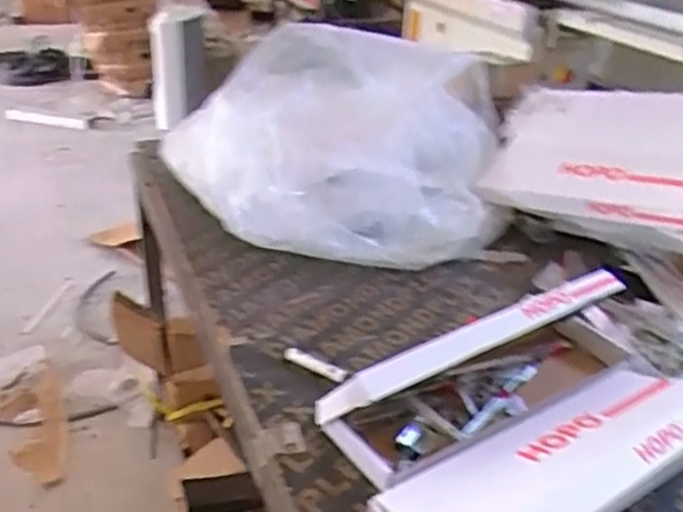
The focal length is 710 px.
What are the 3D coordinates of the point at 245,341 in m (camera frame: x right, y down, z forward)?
(-0.138, 0.123, 1.022)

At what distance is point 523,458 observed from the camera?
0.76m

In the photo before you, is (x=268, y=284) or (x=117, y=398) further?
(x=117, y=398)

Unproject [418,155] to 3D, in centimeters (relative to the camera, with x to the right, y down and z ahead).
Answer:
(15.4, -20.1, 142.3)

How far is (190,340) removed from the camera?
1732 millimetres

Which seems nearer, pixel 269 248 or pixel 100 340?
pixel 269 248

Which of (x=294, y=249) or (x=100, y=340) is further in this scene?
(x=100, y=340)

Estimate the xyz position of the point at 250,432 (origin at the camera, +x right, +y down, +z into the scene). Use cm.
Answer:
(-11.1, 21.5, 86.7)

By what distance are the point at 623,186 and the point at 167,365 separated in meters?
1.11

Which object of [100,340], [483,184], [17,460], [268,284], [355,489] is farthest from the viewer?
[100,340]

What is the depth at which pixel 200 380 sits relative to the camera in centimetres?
162.8

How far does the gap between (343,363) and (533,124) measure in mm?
724

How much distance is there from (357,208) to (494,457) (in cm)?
65.2

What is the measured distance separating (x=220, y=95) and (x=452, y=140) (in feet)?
1.53

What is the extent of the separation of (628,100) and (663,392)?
2.137 feet

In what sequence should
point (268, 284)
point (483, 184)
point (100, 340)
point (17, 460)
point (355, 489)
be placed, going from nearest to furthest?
point (355, 489), point (268, 284), point (483, 184), point (17, 460), point (100, 340)

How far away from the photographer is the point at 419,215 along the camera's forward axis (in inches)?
51.08

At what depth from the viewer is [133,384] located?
213.9 cm

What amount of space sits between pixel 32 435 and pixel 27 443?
0.113 feet

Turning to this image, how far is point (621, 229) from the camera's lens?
123.9 cm

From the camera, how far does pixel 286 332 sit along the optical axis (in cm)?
103.6

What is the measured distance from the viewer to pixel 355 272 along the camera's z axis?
122.0cm

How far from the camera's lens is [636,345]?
1.01m
